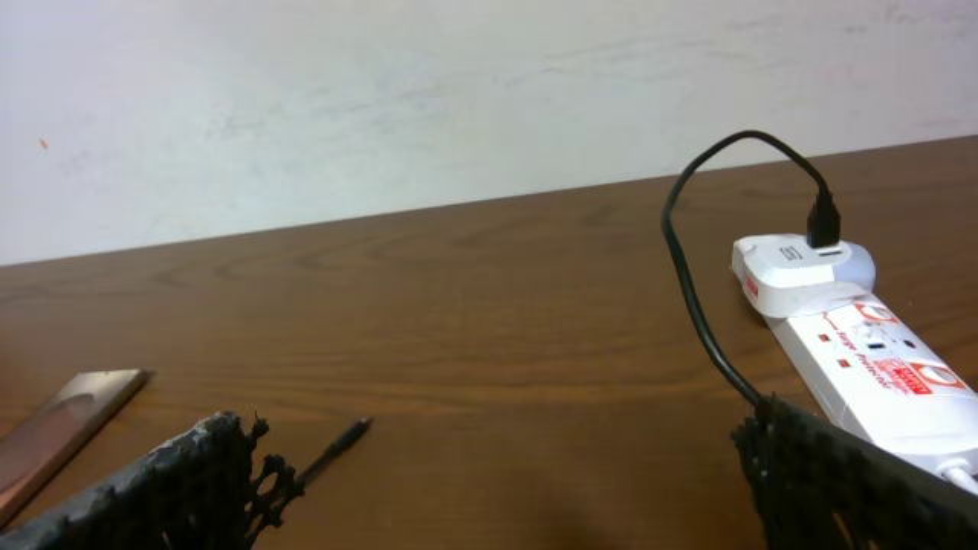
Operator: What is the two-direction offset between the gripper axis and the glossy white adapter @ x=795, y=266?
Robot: 19.3 centimetres right, then 5.3 centimetres down
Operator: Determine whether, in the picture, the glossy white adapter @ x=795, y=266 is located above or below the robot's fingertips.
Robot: above
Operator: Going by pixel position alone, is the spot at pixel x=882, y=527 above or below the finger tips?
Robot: below
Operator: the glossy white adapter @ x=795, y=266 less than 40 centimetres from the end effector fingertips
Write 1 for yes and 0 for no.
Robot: 1
